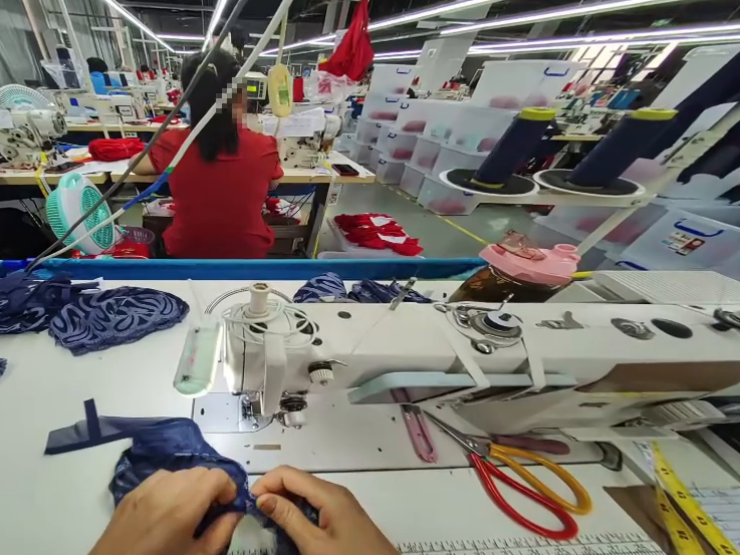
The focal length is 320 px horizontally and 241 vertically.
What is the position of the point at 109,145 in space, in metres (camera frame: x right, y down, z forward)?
(-0.987, -0.723, 1.059)

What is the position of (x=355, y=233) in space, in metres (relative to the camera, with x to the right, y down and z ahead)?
(-0.087, -0.318, 1.850)

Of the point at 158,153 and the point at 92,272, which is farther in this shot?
the point at 158,153

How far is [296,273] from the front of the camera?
734 millimetres

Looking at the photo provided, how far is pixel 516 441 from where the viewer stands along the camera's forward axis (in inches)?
17.33

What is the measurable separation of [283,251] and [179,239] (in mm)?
1184

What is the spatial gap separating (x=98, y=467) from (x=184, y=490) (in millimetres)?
158

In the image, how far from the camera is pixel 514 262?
55.0 centimetres

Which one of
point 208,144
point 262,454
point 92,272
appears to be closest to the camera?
point 262,454

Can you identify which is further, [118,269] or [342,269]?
[342,269]

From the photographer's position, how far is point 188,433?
0.887ft

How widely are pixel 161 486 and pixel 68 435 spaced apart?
186 mm

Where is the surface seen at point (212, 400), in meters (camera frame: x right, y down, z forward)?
(-0.184, 0.203, 0.339)

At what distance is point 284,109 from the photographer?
1.213ft

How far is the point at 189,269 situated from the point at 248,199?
44.8cm

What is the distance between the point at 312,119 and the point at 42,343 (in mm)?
1375

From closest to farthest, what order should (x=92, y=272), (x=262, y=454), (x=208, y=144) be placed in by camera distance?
(x=262, y=454) → (x=92, y=272) → (x=208, y=144)

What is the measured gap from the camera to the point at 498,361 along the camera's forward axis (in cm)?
28.0

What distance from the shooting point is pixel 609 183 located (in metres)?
0.598

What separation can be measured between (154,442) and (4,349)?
30.7cm

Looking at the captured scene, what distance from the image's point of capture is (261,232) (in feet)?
3.624

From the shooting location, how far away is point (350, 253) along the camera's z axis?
1.815 m

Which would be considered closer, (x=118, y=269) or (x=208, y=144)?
(x=118, y=269)
